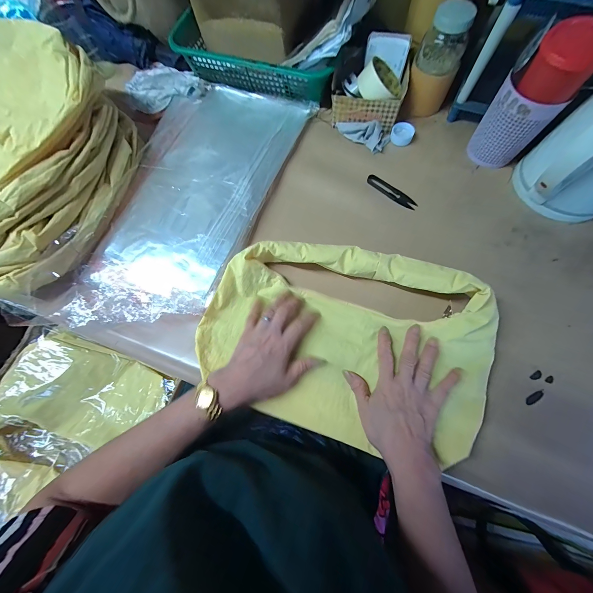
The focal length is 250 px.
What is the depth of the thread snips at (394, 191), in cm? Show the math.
Endpoints: (367, 177), (414, 208)
Physical size ≈ 10.2 cm
Apparent size = √((414 - 367)² + (208 - 177)²) = 56 px
Depth = focal length × physical size / apparent size = 250 × 10.2 / 56 = 45.5 cm
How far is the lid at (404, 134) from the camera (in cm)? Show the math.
Endpoints: (402, 121), (402, 147)
Physical size ≈ 4.9 cm
Apparent size = 147 - 121 = 26 px
Depth = focal length × physical size / apparent size = 250 × 4.9 / 26 = 47.1 cm
